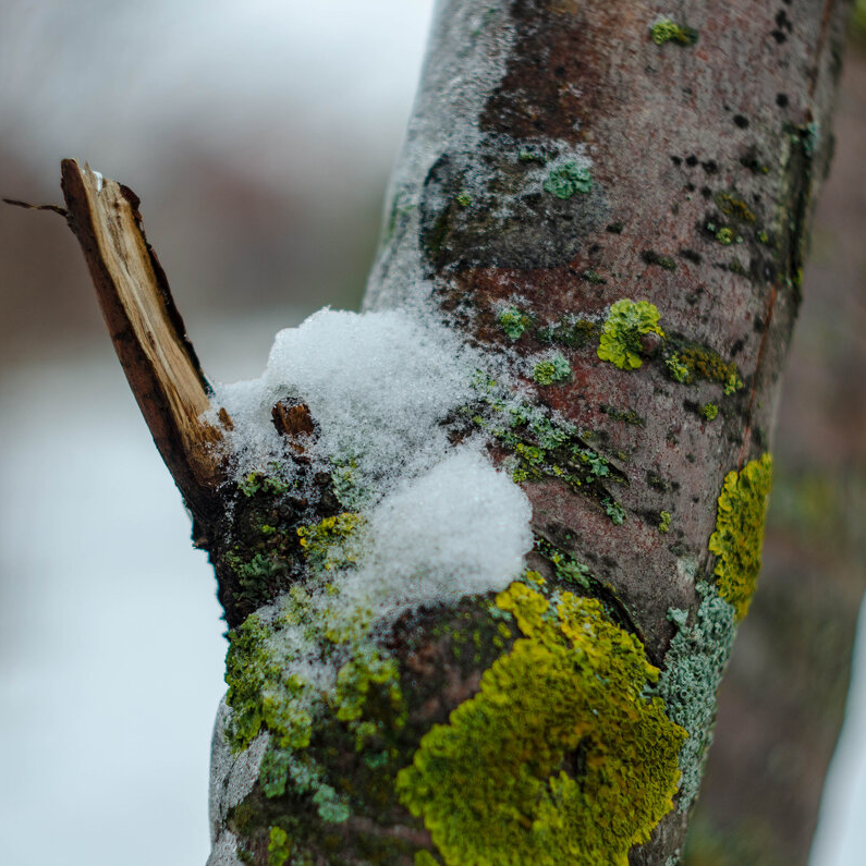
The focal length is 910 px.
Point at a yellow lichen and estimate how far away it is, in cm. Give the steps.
Position in the image: (741, 532)
Endpoints: (734, 618), (751, 461)
Span in pixels = sqrt((751 - 734)^2 + (618 - 461)^2) = 158 px
Physical span ≈ 3.4 cm
Depth = focal length * physical span / span in pixels = 910 * 3.4 / 158 = 19.6 cm
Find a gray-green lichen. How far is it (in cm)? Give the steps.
Position in the image: (695, 682)
Endpoints: (682, 809), (706, 585)
Span in pixels = sqrt((706 - 682)^2 + (809 - 585)^2) = 225 px
Physical span ≈ 4.6 cm
Depth = focal length * physical span / span in pixels = 910 * 4.6 / 225 = 18.6 cm
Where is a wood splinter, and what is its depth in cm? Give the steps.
Position in the image: (146, 332)
Endpoints: (73, 160), (215, 515)
Span in pixels = sqrt((215 - 73)^2 + (515 - 160)^2) = 382 px
Physical span ≈ 7.9 cm
Depth = focal length * physical span / span in pixels = 910 * 7.9 / 382 = 18.8 cm
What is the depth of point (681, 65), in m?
0.21
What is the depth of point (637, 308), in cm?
19.3
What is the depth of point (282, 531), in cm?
18.3
